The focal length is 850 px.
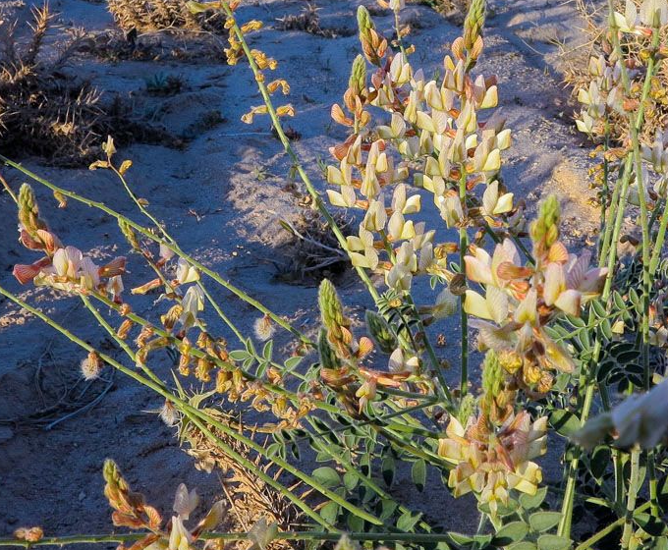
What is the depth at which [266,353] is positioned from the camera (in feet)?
5.20

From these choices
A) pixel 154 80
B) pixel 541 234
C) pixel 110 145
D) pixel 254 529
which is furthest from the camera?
pixel 154 80

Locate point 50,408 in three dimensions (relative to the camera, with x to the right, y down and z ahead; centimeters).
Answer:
(-84, 40, 254)

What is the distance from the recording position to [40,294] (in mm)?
3037

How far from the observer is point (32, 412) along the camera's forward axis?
2.52 metres

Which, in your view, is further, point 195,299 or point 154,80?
point 154,80

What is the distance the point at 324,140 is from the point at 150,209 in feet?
3.64

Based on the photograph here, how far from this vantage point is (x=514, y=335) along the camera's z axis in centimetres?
94

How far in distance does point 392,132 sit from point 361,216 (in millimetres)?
2357

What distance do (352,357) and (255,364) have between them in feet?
3.20

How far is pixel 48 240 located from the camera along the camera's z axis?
1177mm

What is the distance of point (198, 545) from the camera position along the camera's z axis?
125 cm

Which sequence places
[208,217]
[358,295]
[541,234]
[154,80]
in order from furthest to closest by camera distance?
[154,80]
[208,217]
[358,295]
[541,234]

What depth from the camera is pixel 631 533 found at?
4.17 ft

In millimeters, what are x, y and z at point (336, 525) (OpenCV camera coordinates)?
(2, 419, 1490)

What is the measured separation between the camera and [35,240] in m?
1.18

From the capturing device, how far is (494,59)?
553 centimetres

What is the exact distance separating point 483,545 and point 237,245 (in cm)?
236

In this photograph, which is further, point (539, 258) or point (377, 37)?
point (377, 37)

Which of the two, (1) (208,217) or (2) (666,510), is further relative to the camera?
(1) (208,217)

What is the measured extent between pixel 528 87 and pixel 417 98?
418 cm

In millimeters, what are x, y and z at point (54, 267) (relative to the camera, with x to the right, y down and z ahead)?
(-396, -10, 1191)

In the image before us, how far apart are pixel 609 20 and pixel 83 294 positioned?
897 millimetres
